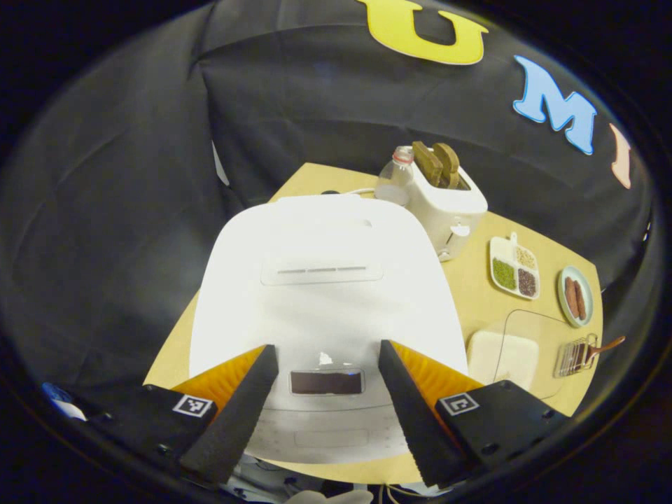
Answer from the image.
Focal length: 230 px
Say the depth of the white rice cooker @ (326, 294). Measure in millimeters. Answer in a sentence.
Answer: I'd say 195 mm.
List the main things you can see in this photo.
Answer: There is a large white appliance, a white toaster with bread, a clear bottle, a divided dish, a plate of sausage-like food, a wire basket with a handle, black cloth and colourful letters.
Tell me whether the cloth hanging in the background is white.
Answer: No, it's black.
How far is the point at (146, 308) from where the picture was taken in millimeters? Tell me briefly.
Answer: 581 mm or so.
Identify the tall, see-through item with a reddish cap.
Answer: It is a clear plastic bottle.
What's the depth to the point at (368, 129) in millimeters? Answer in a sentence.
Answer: It's about 546 mm away.
